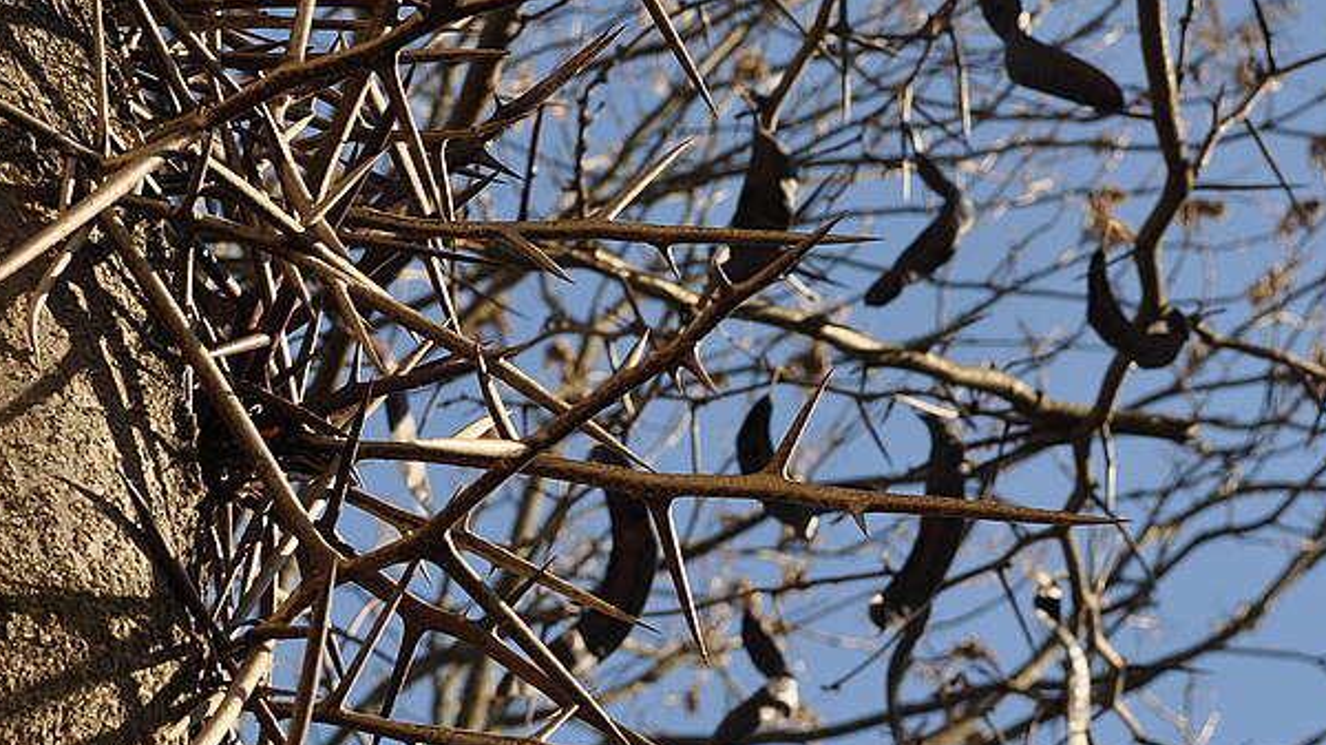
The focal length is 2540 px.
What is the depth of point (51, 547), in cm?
110.9
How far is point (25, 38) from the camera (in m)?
1.177
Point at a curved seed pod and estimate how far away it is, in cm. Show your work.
Pixel: (929, 533)
Opposite edges: (896, 626), (958, 427)
Size in pixels = sqrt((958 - 896)^2 + (626 - 427)^2) = 208 px
Physical size ≈ 16.0 cm
Distance = focal length * physical size / size in pixels = 2540 * 16.0 / 208 = 195.4 cm
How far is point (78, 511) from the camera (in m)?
1.119
